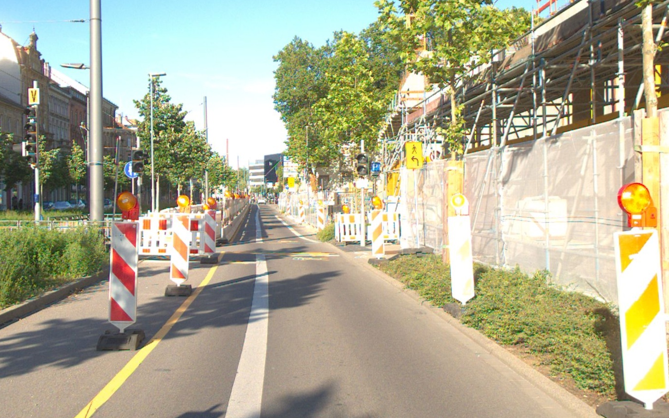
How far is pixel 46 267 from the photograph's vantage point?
14119 millimetres

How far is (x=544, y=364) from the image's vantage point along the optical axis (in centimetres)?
744

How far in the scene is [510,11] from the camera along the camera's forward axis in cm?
1537

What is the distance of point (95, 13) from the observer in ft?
63.1

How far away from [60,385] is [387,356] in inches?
122

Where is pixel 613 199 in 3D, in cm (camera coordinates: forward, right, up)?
(925, 323, 10)

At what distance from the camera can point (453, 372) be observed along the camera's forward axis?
7.15 meters

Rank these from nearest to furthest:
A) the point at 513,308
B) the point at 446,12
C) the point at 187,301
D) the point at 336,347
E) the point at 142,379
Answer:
the point at 142,379 → the point at 336,347 → the point at 513,308 → the point at 187,301 → the point at 446,12

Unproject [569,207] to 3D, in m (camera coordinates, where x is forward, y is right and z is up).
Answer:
(12.58, 3.70, 0.02)

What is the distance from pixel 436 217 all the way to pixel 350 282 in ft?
17.8

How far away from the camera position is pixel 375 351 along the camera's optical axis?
8157 millimetres

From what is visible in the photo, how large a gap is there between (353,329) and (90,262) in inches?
274

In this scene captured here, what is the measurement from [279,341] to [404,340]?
54.9 inches

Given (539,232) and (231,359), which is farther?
(539,232)

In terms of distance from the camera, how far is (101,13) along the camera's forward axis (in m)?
19.3

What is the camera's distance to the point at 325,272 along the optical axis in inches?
669

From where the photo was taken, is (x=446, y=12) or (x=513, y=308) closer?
(x=513, y=308)

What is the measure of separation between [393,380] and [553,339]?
185 cm

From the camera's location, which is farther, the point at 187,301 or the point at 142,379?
the point at 187,301

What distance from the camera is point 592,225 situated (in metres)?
9.91

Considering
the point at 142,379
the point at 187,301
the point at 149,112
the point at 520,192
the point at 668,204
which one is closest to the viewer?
the point at 142,379

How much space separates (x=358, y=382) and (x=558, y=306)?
3369 millimetres

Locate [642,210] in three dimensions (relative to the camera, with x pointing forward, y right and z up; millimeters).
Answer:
(7400, 2850, -14)
